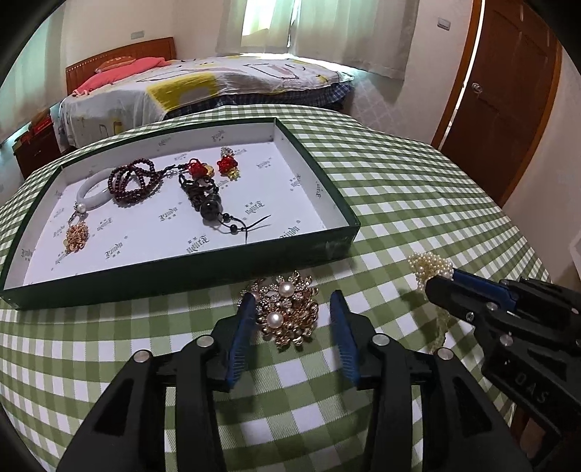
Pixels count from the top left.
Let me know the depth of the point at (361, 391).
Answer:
10.4 cm.
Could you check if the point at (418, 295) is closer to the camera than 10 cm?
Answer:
no
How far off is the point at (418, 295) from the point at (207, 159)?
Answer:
Around 25.7 cm.
